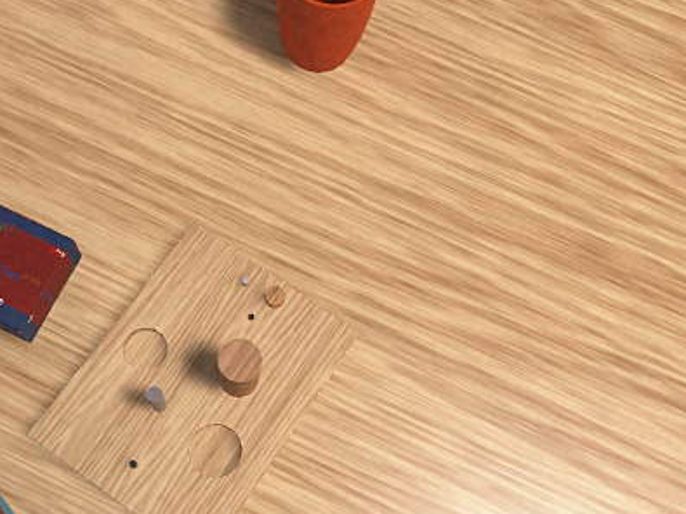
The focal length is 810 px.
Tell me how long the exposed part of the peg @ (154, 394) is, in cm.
3.9

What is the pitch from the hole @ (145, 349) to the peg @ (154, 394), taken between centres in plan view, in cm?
3.7

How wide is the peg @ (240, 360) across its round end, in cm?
2.6

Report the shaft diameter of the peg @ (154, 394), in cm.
0.9

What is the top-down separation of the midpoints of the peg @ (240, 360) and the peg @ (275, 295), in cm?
5.7

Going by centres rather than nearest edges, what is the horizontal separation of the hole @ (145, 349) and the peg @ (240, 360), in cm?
6.3

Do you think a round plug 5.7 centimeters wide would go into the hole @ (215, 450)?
no

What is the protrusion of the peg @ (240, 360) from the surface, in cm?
5.2

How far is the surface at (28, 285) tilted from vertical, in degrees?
90

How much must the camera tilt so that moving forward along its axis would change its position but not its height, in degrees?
69

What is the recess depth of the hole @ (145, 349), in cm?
0.7

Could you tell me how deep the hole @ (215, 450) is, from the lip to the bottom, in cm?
0.7

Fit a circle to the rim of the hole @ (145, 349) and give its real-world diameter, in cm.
2.8

